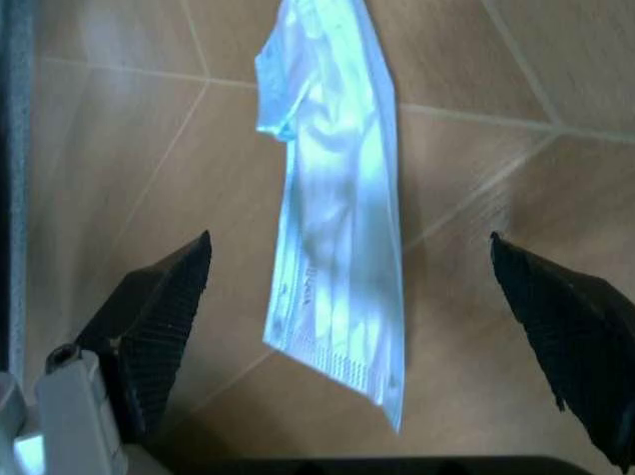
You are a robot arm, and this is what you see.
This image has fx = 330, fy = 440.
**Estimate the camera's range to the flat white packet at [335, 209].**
0.148 meters from the camera.

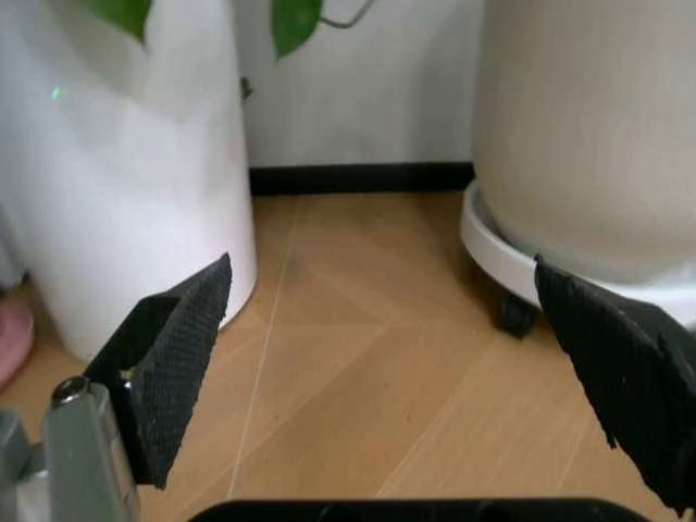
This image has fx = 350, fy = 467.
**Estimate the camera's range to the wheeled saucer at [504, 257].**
0.538 meters from the camera.

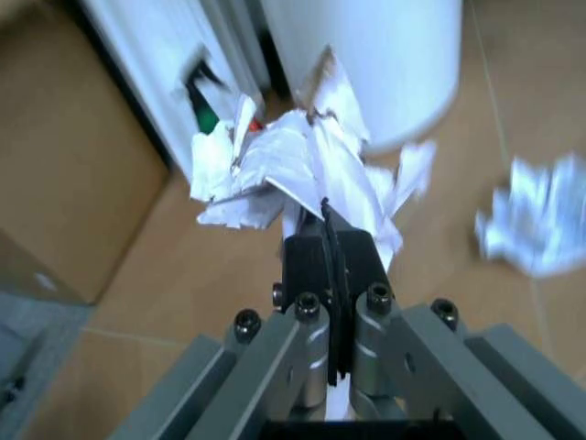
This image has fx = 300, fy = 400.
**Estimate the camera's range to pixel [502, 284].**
0.347 meters from the camera.

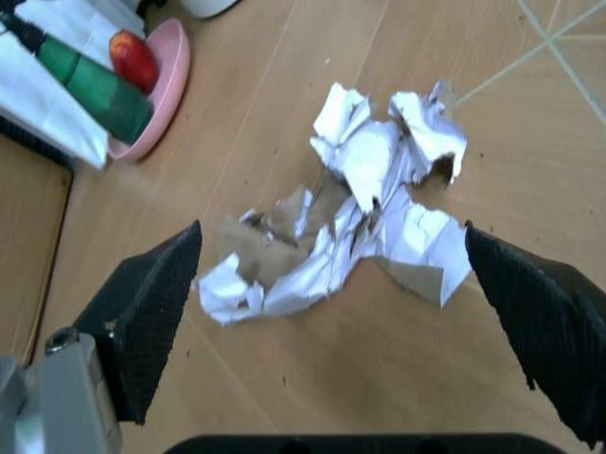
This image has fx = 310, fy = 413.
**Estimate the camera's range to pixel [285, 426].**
0.235 meters from the camera.

